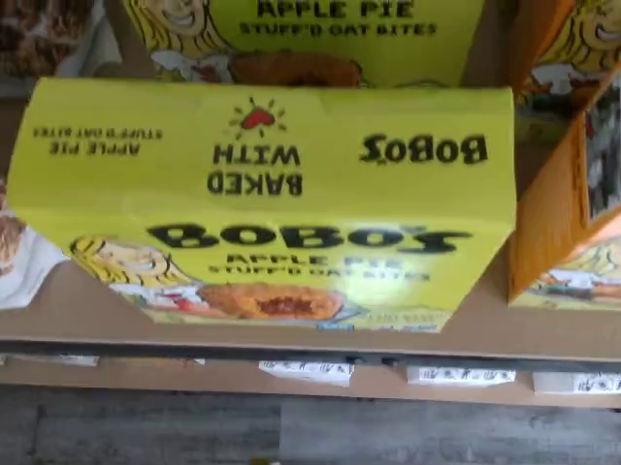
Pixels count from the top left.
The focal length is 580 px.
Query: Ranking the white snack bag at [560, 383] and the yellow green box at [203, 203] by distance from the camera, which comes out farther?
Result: The white snack bag is farther.
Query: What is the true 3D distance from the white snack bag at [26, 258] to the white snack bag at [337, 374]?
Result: 526 millimeters or so.
